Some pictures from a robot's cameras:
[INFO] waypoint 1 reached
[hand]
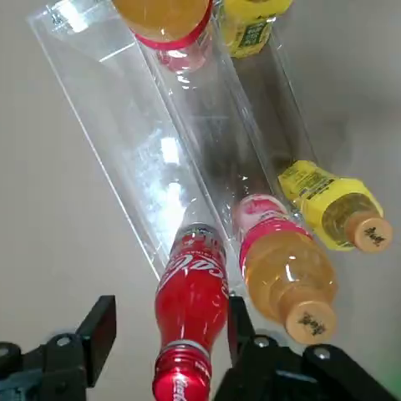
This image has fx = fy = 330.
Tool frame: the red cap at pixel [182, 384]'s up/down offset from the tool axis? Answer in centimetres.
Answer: Down 2.9 centimeters.
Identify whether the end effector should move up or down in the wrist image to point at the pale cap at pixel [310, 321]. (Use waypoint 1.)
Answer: Down.
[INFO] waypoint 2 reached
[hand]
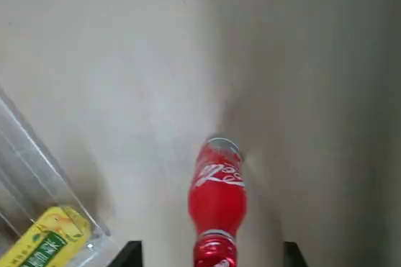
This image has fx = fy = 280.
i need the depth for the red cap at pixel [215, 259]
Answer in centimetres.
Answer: 17.4 centimeters.
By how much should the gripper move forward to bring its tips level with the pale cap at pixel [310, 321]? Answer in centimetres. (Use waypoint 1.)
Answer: 2.8 centimeters.
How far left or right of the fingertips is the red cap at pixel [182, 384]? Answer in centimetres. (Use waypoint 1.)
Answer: Right 0.5 centimeters.
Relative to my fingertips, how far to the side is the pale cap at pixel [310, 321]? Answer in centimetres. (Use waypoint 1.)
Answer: Right 7.6 centimeters.
